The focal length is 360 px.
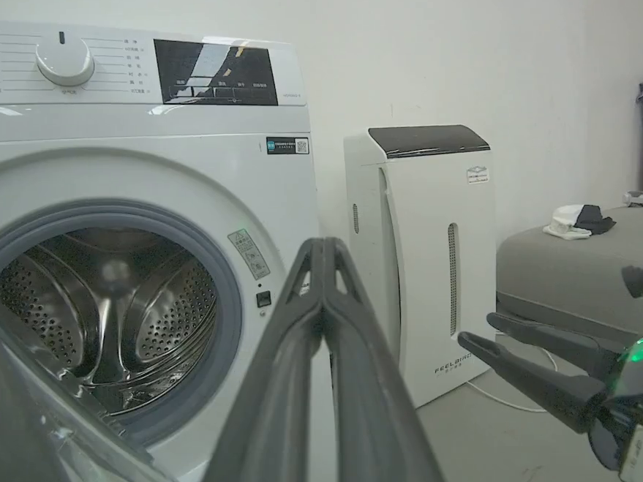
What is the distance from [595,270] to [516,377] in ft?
4.071

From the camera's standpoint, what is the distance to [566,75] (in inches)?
61.19

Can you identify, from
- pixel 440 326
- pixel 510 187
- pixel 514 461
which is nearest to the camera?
pixel 514 461

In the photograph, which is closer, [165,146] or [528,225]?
[165,146]

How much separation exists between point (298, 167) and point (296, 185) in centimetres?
2.7

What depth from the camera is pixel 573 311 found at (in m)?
1.251

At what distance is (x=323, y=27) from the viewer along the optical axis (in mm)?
1042

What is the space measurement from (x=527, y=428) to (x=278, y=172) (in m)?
0.888

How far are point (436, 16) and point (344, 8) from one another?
368 millimetres

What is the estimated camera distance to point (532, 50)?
1.437 m

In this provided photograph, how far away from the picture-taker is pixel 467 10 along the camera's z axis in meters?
1.257

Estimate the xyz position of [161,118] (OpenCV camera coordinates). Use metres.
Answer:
(-0.200, -0.153, 0.443)

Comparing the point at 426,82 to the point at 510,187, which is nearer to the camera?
the point at 426,82

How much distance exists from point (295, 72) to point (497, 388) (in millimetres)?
1013

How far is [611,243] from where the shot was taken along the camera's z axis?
1227 mm

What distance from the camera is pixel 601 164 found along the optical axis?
5.864ft

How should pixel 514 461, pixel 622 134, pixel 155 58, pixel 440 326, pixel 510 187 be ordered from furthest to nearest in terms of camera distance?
pixel 622 134, pixel 510 187, pixel 440 326, pixel 514 461, pixel 155 58

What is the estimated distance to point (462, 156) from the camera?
2.969 feet

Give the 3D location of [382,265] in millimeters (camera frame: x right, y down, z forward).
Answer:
(151, 63, 907)

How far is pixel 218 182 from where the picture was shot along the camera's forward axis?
47.7cm

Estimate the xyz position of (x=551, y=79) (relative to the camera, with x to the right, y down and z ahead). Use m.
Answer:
(1.022, -0.718, 1.515)

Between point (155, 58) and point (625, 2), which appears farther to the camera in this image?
point (625, 2)

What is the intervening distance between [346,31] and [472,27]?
55.2 cm
